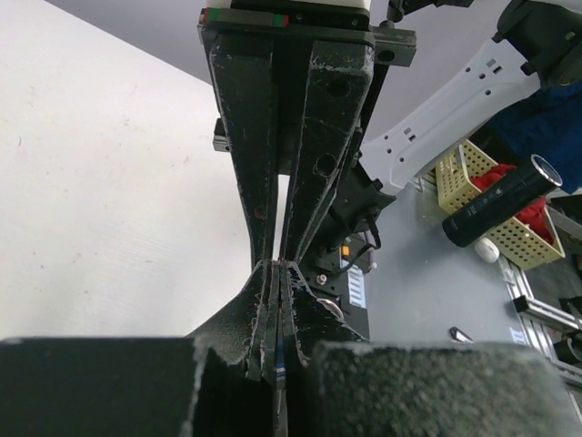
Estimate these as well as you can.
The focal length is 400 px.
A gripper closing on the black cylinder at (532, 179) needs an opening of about 6.9 cm.
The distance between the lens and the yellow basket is 80.3 cm.
